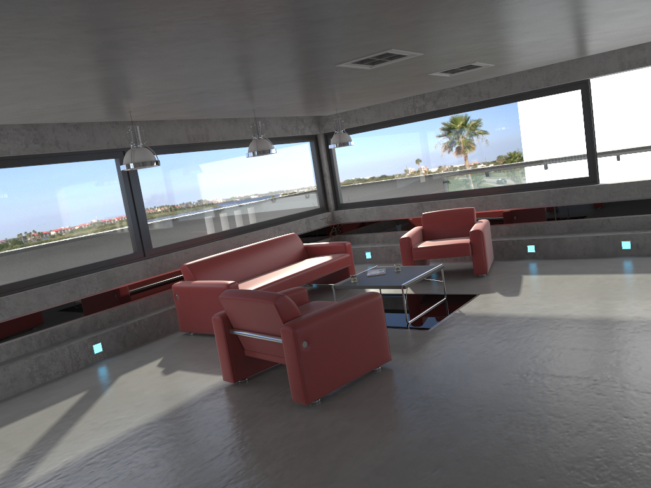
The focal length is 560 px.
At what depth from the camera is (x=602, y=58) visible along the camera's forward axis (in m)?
7.70

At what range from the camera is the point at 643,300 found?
5.67 metres

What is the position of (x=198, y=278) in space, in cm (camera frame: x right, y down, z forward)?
(-161, 44, 710)

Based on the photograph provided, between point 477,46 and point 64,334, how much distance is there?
544 cm

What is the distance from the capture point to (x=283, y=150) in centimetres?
1005

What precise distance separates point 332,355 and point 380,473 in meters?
1.29

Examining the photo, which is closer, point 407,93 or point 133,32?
point 133,32

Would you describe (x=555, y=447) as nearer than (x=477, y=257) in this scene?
Yes

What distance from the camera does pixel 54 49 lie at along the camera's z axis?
3.06 meters

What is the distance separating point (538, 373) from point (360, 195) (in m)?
6.69

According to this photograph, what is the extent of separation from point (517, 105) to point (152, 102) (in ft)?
18.8

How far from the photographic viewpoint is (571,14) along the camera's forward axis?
428cm

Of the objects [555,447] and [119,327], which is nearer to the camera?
[555,447]

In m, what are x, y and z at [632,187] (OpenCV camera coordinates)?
(4.24, -0.78, 7.79)

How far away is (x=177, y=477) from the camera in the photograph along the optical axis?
11.8 feet

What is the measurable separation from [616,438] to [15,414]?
16.3 ft

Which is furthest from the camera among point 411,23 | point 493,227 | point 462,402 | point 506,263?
point 493,227

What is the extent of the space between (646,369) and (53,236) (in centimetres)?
620

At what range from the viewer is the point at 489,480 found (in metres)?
3.04

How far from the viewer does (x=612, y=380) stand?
157 inches

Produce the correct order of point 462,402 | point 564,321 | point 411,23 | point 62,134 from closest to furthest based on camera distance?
1. point 411,23
2. point 462,402
3. point 564,321
4. point 62,134

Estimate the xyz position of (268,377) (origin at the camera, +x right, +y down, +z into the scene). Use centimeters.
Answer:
(-52, 122, 515)

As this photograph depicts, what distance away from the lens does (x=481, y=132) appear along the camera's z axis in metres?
9.07
